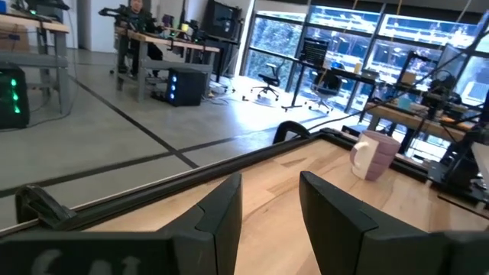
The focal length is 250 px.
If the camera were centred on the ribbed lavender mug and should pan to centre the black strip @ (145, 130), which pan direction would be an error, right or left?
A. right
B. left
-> A. right
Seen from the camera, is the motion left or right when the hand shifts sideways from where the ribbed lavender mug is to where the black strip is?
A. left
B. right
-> A. left
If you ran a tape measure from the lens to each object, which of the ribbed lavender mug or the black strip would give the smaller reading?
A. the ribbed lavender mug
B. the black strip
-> A. the ribbed lavender mug
